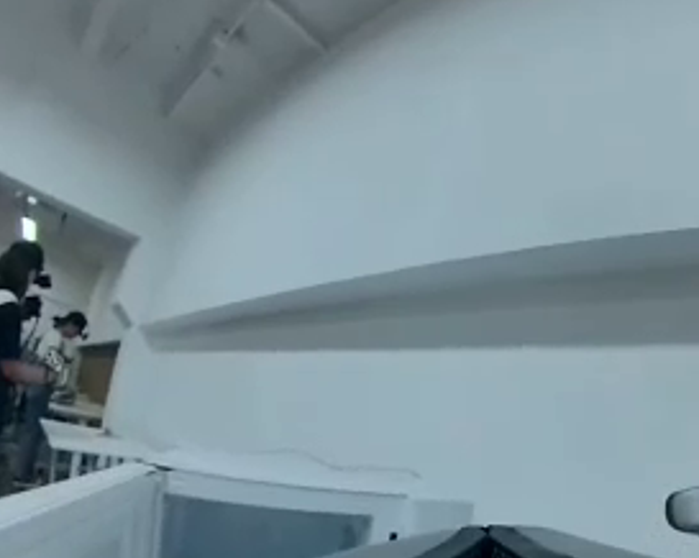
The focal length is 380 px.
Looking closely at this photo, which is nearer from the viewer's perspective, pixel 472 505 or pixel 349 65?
pixel 472 505

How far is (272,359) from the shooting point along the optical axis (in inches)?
61.76

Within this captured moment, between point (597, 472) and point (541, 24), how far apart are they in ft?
4.062

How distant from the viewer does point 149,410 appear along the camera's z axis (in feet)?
8.732

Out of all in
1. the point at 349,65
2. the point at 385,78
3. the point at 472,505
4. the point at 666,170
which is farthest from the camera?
the point at 349,65

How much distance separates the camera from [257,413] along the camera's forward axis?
4.992ft

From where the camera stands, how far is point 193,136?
3.454m

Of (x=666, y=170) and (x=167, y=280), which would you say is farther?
(x=167, y=280)

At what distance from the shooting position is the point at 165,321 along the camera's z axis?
2399 mm

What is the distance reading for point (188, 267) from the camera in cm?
237.5

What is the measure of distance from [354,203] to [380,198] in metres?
0.115

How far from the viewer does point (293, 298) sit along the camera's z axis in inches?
54.15

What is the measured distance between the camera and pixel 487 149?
898 millimetres

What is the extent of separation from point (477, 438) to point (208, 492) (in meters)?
0.567

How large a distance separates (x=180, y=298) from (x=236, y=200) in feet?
2.067

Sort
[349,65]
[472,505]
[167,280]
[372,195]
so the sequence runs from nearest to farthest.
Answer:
1. [472,505]
2. [372,195]
3. [349,65]
4. [167,280]

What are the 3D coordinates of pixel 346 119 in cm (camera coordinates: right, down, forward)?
(-3.1, -63.7, 156.3)

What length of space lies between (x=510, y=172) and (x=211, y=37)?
2.574 m

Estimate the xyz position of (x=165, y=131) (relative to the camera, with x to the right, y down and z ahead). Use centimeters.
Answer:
(-158.5, -123.5, 332.3)

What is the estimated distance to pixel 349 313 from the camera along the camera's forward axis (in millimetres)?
1301

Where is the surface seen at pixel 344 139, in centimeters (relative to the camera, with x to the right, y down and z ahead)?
(-3.4, -52.5, 148.8)

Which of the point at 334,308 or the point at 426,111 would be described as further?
the point at 334,308

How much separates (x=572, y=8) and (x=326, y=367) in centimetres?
136.1
